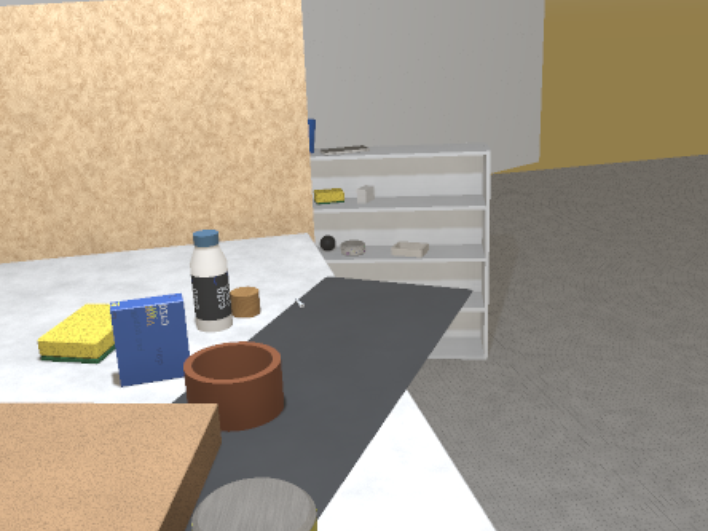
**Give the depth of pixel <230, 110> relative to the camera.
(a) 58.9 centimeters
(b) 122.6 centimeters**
(b)

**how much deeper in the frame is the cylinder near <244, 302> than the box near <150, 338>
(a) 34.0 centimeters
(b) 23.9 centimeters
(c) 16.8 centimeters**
(c)

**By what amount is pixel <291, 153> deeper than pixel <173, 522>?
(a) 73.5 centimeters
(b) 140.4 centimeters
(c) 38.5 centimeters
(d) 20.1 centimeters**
(a)

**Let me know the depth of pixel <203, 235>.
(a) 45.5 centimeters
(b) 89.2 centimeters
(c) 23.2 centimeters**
(b)

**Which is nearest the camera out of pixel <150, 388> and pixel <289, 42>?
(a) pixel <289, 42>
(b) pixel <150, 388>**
(b)

